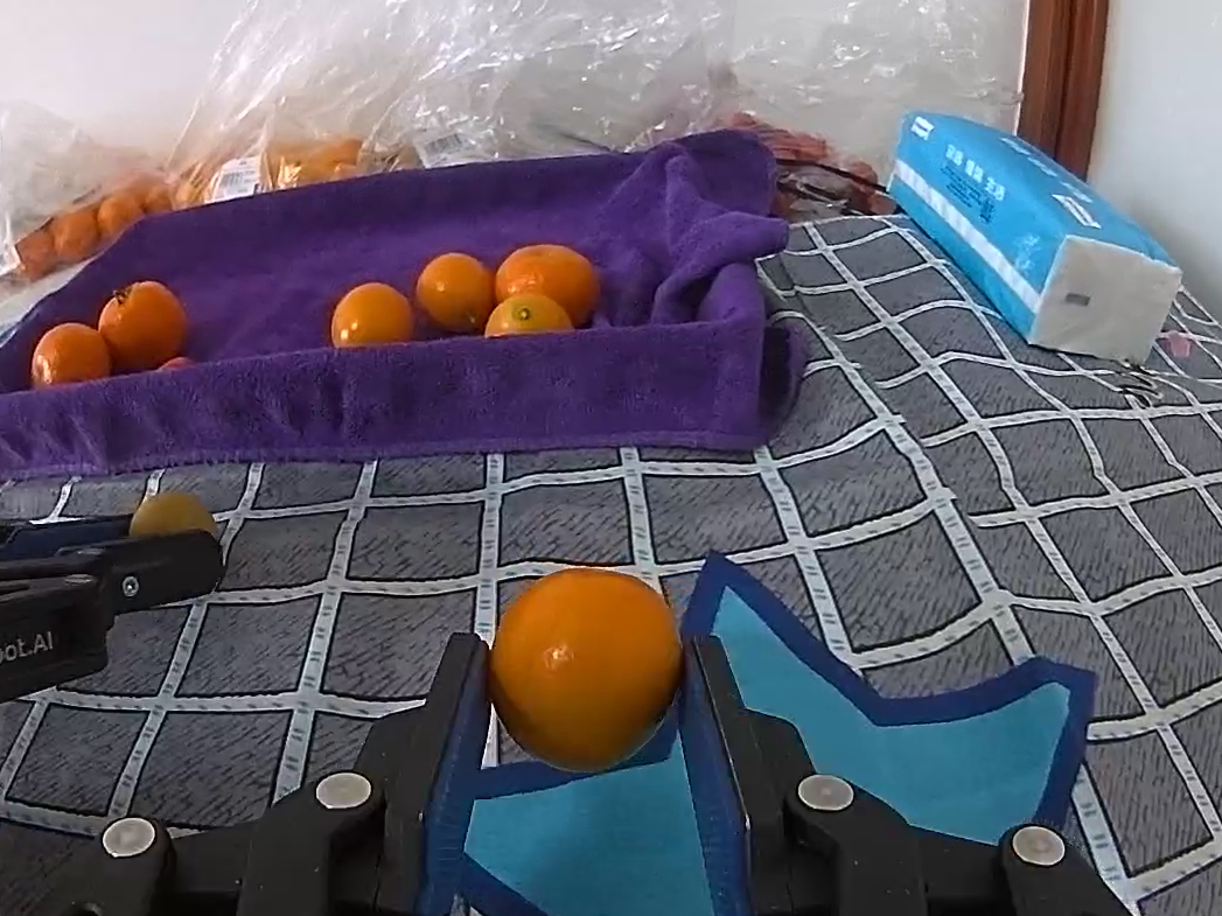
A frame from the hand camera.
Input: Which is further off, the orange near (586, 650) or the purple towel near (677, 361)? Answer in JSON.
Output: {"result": "purple towel"}
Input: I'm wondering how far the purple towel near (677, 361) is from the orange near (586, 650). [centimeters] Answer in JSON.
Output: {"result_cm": 13.2}
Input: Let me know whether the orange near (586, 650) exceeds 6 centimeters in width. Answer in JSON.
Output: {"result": false}
